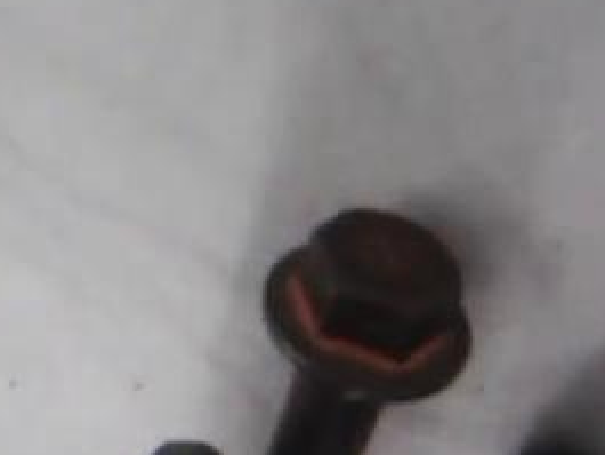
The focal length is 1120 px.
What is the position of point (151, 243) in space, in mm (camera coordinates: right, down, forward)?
(-16, 2, 120)

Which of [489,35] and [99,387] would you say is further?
[99,387]

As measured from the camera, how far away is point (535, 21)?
94mm

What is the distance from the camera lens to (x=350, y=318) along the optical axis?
97 millimetres

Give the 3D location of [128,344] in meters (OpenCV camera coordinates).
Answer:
(-0.019, 0.013, 0.127)

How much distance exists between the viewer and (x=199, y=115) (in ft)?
0.364

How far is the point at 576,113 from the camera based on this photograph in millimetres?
96

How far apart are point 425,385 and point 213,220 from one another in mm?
30

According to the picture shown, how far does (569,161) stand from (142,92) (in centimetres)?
4.3

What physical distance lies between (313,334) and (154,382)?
0.116ft

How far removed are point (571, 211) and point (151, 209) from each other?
44mm

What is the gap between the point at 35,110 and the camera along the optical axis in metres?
0.118

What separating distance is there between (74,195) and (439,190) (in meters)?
0.041

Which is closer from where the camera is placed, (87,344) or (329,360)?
(329,360)

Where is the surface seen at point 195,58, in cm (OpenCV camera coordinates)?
(-1.0, -1.6, 10.8)

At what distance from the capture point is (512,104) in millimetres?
98

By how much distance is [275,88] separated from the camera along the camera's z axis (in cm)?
10.6

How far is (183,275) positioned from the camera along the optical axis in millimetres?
120

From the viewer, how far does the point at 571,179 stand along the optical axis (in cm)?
9.9

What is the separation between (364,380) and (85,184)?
40 millimetres
